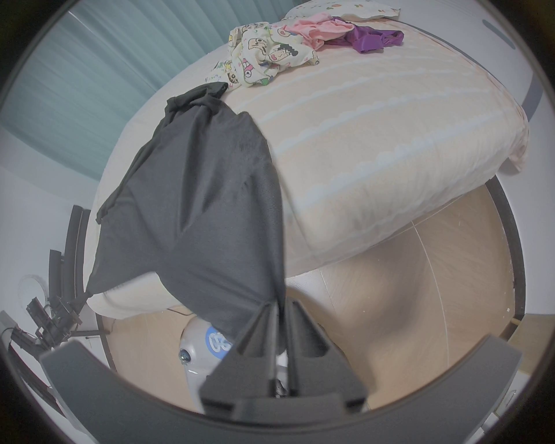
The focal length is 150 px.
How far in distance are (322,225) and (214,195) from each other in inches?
5.11

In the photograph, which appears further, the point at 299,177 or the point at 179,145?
the point at 179,145

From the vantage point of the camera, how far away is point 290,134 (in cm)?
17.6

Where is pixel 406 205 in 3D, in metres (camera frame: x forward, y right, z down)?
(0.148, 0.160, -0.021)

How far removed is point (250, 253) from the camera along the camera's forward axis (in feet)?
0.453

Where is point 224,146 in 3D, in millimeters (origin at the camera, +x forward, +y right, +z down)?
(200, -77, -113)

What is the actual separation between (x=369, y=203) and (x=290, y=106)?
0.179 meters

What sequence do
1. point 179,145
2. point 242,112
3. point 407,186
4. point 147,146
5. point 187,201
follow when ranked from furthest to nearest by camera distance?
point 147,146 > point 179,145 > point 242,112 > point 187,201 > point 407,186

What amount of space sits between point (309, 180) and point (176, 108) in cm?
38.9

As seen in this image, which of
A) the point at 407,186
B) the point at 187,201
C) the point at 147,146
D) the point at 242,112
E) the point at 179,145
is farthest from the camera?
the point at 147,146

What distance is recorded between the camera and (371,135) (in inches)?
5.62

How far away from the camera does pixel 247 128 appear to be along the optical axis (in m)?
0.194

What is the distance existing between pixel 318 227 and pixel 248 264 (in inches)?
3.15

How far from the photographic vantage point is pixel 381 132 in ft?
0.457

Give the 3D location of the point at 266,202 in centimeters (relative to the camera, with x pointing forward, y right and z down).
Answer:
(14.1, -1.0, -1.9)

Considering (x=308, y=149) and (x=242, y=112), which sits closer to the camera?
(x=308, y=149)

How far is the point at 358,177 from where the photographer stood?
14.0 cm

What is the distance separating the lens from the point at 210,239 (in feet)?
0.526

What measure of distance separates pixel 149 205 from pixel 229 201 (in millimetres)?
185

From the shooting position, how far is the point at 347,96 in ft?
0.549

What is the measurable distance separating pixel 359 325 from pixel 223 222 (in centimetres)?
62.8

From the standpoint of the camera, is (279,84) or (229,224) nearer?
(229,224)

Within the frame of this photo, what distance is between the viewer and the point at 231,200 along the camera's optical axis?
0.532 ft
